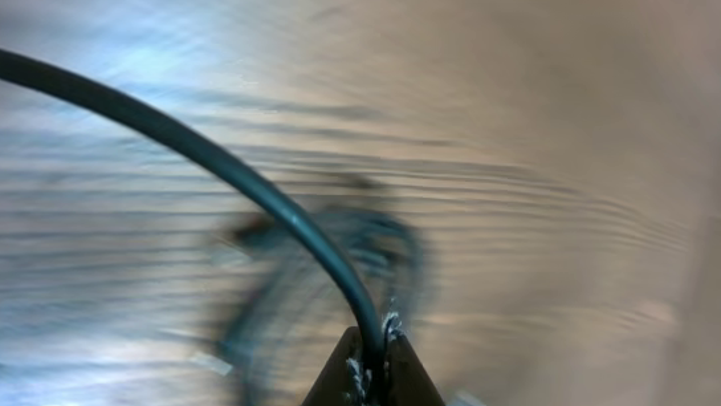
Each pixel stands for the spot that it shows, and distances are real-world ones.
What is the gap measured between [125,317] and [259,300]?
0.190ft

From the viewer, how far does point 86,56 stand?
0.502 feet

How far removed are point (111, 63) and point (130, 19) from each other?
0.02m

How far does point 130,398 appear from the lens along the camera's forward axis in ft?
0.61

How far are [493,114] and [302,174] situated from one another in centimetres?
15.2

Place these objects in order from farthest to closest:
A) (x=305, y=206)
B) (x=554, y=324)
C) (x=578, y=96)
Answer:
(x=554, y=324) → (x=578, y=96) → (x=305, y=206)

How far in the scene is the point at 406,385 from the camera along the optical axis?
67 millimetres

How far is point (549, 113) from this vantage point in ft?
1.10

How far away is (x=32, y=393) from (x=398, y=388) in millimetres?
167

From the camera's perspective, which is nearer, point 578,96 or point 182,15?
point 182,15

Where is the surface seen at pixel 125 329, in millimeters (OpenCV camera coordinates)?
(-96, 52, 180)

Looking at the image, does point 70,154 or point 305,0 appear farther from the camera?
point 305,0

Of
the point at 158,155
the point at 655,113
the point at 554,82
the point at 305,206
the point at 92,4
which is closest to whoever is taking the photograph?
the point at 92,4

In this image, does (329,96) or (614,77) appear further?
(614,77)

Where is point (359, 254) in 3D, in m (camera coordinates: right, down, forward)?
(0.000, 0.029, 0.243)

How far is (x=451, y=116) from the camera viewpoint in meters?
0.27

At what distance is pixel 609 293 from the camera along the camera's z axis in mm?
488

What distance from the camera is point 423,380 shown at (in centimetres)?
6.9

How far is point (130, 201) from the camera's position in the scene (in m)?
0.17

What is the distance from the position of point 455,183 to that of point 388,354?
0.22 metres

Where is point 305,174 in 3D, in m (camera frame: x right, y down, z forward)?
(-0.027, -0.014, 0.215)

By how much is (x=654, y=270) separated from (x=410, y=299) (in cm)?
46.9

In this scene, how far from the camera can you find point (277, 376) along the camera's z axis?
0.23 meters
